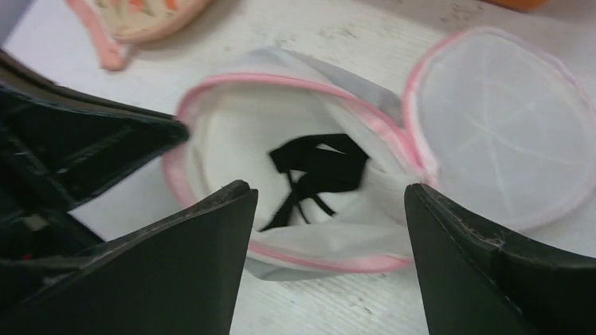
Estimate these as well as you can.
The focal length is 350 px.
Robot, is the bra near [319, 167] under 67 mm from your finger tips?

no

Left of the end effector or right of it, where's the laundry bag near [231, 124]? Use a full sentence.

To center on the laundry bag near [231, 124], the arm must translate left.

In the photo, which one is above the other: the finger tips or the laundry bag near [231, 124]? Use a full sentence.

The laundry bag near [231, 124] appears above the finger tips in the photo.

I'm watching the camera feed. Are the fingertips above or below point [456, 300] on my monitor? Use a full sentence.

The fingertips appear above point [456, 300] in the camera image.

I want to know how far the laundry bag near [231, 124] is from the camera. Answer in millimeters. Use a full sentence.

The laundry bag near [231, 124] is at a depth of 248 mm.

